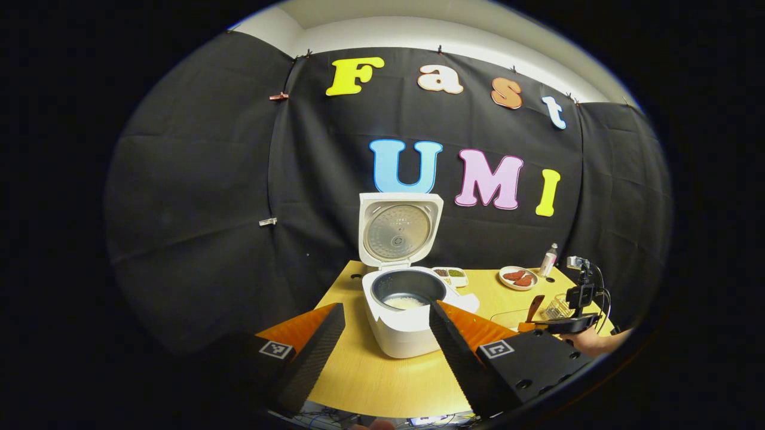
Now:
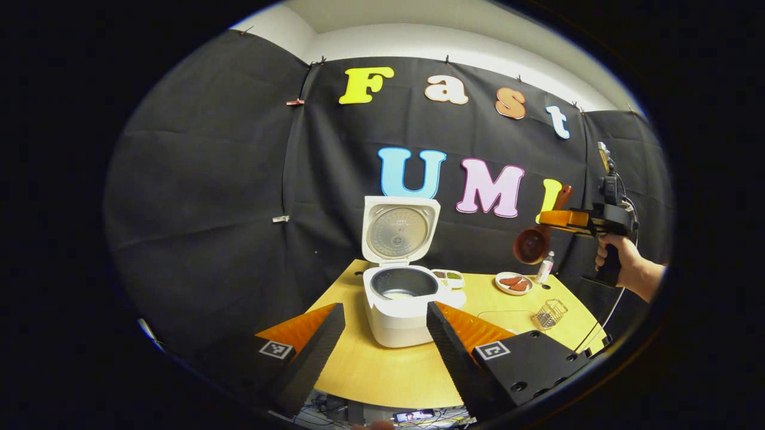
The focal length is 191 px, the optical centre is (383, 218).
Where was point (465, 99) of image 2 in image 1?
[460, 88]
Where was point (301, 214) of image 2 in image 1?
[290, 216]
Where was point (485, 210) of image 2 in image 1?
[485, 203]
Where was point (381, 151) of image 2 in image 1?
[373, 144]
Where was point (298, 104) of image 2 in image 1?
[282, 98]
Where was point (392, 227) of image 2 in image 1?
[392, 226]
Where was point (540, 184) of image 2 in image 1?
[539, 175]
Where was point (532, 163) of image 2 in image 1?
[530, 153]
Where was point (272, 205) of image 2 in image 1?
[258, 207]
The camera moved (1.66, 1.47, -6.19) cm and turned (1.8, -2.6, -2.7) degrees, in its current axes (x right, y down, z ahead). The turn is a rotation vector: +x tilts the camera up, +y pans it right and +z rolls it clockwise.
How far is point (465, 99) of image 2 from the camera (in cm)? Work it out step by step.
Match in image 1: (460, 88)
Lens distortion: too large to triangulate
Depth by eye ≈ 75.8 cm
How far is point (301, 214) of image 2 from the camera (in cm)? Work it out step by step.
Match in image 1: (290, 216)
Lens distortion: too large to triangulate
Depth by eye ≈ 95.7 cm
